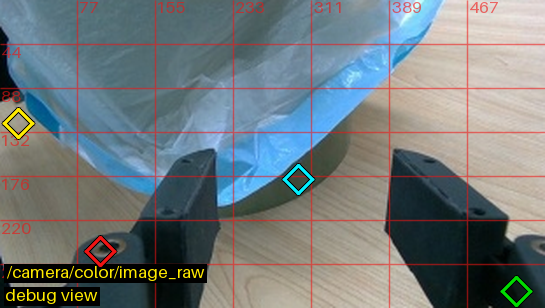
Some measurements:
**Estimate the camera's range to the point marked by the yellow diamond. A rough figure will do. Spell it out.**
forty-three centimetres

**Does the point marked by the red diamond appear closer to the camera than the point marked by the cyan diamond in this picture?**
yes

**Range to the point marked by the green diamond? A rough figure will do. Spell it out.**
six centimetres

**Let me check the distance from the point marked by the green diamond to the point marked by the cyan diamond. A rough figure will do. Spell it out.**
seventeen centimetres

